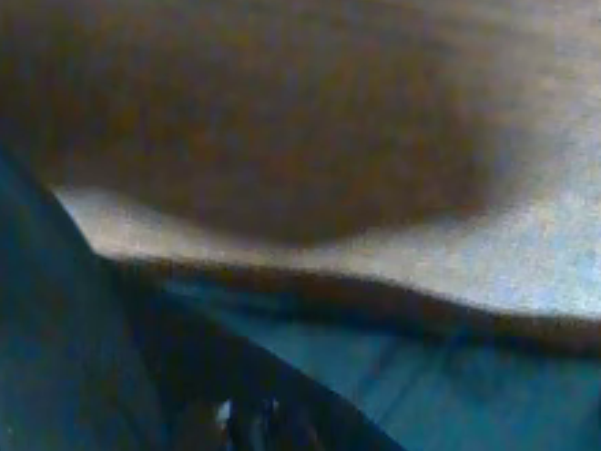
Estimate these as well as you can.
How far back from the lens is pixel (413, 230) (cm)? Around 21.7 cm.
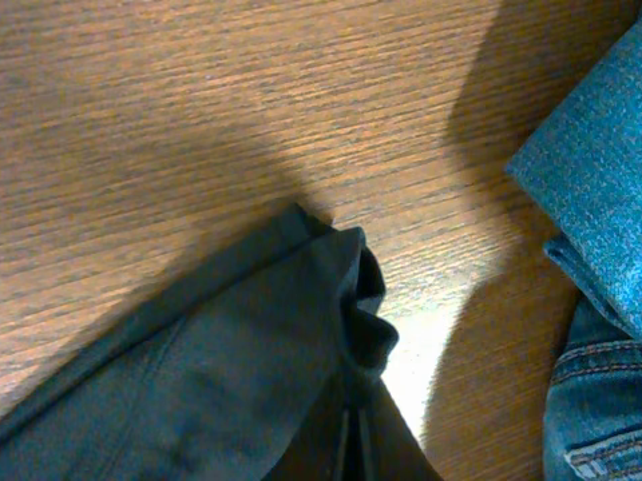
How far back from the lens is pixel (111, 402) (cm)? Around 14.0 cm.
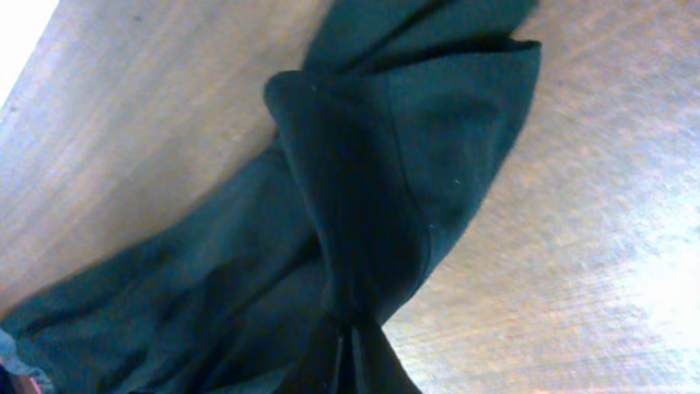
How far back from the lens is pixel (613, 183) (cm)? Around 15.4 cm.
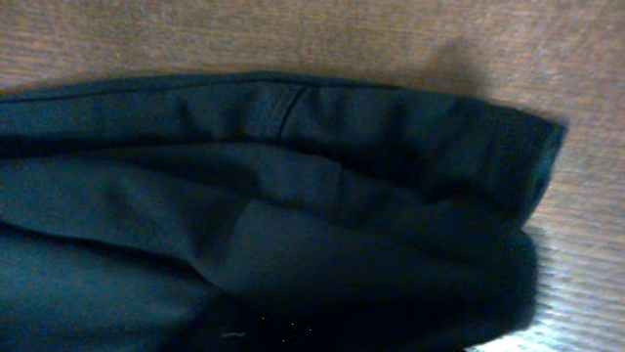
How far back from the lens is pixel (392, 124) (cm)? Around 8.5 cm.
